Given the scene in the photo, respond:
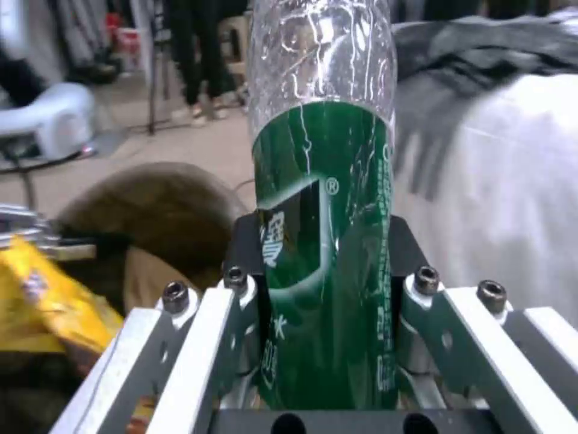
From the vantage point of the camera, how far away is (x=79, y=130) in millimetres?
1609

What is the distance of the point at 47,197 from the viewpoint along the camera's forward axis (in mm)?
1335

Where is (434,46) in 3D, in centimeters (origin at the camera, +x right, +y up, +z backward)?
(23.6, 20.7, -47.1)

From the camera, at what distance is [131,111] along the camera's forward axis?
212.7 centimetres

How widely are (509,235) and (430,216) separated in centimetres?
12.4

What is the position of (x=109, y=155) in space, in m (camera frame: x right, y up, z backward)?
(-1.012, 0.255, -1.635)

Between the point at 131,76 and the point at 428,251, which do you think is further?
the point at 131,76

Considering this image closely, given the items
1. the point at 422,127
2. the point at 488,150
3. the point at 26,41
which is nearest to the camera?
the point at 488,150

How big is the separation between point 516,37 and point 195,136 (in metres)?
1.670

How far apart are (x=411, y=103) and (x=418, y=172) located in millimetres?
92

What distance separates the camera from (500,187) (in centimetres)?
36.2

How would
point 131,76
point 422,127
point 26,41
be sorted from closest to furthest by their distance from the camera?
point 422,127, point 26,41, point 131,76

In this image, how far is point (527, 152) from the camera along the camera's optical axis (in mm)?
337

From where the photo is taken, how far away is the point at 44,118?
1466 mm

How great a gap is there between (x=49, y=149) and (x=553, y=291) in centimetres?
197.4

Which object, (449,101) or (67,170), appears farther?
(67,170)

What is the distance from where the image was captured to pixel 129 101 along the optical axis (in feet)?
7.486

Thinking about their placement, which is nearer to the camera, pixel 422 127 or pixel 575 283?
pixel 575 283

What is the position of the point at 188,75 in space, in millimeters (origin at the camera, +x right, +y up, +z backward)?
(-630, 659, -1828)

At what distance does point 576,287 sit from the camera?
292 mm

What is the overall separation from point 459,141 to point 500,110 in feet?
0.184

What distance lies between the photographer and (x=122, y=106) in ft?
7.201

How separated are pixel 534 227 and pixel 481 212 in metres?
0.064
